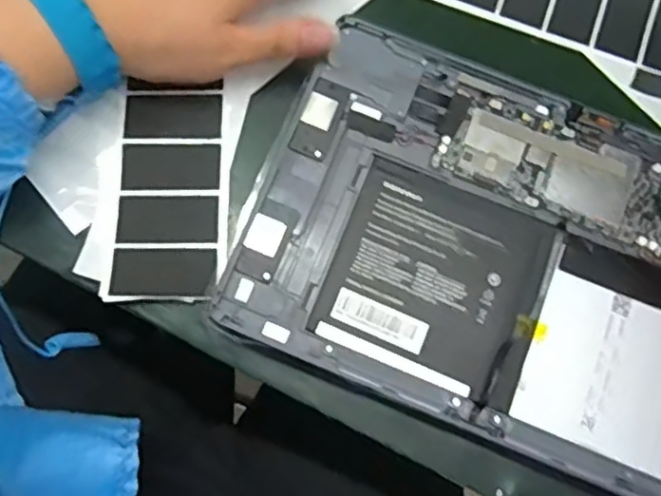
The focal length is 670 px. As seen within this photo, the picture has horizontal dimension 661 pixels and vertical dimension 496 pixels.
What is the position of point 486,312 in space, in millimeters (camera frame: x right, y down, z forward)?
(71, 29, 316)

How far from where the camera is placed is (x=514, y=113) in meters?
0.336

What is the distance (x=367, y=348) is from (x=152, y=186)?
0.433 ft

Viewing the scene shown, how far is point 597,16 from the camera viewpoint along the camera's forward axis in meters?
0.365

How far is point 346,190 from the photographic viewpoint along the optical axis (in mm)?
324

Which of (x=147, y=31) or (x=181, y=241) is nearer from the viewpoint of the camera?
(x=147, y=31)

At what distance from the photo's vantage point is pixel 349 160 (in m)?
0.327

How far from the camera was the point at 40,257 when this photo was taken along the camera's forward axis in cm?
32.3

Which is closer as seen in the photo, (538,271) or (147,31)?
(147,31)

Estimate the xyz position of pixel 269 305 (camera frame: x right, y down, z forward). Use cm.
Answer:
(-2.8, 2.6, 31.2)

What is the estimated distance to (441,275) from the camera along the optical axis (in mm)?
318

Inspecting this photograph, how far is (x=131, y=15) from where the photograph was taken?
0.283 meters

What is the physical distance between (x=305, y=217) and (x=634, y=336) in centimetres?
16.2

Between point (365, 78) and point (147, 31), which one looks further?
point (365, 78)

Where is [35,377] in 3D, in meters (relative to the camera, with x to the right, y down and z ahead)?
(-0.200, 0.087, 0.460)

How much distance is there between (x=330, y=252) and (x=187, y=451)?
22.7 centimetres

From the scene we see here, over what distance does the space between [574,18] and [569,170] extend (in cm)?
9.5

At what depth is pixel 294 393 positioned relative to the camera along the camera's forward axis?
1.054ft

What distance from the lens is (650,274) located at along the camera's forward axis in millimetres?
328

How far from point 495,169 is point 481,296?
0.207ft

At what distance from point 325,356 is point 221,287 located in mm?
57
